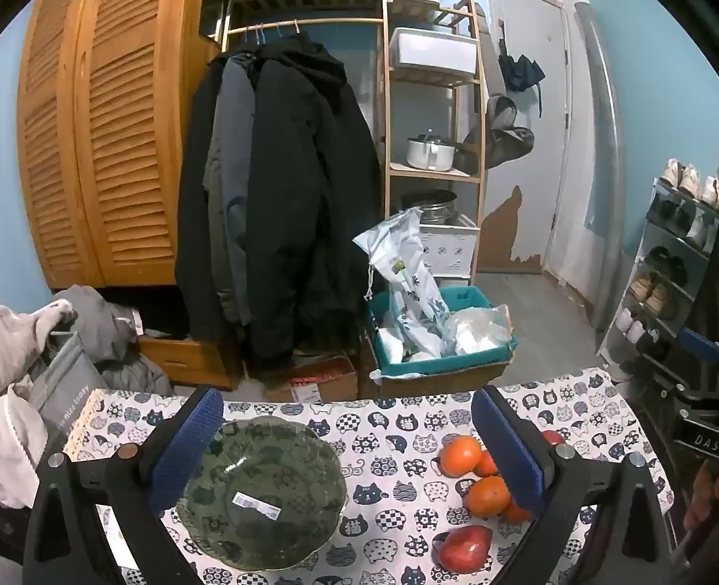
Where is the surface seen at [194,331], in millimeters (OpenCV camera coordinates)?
(-421, 98, 683)

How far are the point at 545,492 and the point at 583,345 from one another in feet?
5.221

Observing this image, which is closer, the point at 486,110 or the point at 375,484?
the point at 375,484

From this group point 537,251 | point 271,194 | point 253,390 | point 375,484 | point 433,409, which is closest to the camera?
point 375,484

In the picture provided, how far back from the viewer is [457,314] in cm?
69.8

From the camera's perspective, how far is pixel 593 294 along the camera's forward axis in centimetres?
145.1

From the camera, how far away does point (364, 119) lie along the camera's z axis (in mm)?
898

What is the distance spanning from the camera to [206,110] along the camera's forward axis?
522 mm

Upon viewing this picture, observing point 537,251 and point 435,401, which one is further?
point 537,251

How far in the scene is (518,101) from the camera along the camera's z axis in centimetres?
129.0

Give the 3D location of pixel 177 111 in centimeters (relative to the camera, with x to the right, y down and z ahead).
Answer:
(-40.6, -41.7, 49.9)

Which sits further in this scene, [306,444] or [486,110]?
[486,110]

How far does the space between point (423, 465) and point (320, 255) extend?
19.80 inches

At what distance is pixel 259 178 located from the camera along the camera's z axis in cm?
54.6

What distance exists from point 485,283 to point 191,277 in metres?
1.591

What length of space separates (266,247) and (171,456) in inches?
21.24

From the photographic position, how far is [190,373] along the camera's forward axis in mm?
879

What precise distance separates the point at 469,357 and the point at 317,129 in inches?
24.02

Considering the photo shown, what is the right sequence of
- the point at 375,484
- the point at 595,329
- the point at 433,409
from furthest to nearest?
the point at 595,329 → the point at 433,409 → the point at 375,484

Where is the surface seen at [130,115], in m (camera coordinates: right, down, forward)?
(-0.554, -0.443, 0.481)

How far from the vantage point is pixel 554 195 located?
158.6cm

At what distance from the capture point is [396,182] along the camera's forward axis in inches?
40.82

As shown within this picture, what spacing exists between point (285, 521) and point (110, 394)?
1.437 ft
